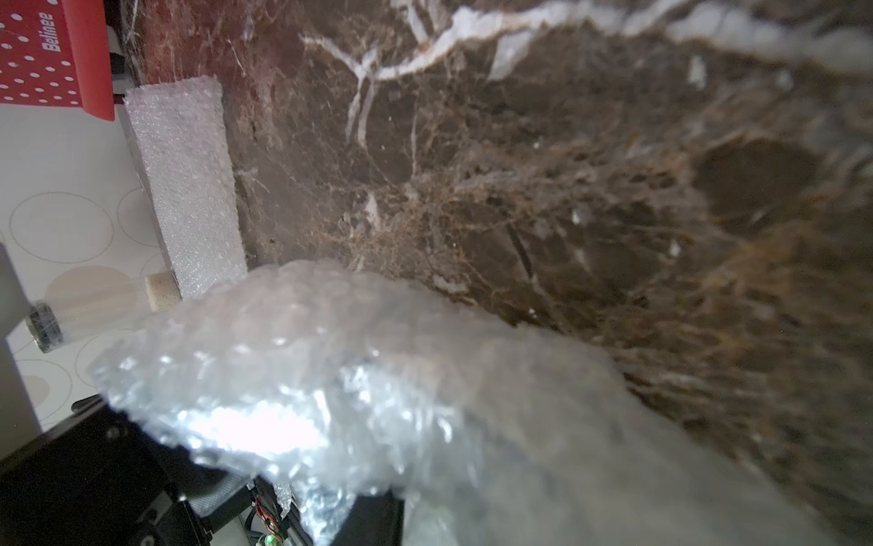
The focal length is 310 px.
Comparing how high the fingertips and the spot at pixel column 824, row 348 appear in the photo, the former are lower.
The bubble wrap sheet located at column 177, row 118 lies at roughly 248 mm from the camera.
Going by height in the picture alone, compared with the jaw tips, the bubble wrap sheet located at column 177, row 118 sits higher.
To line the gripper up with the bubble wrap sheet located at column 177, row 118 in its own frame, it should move 212 mm to the left and 81 mm up.
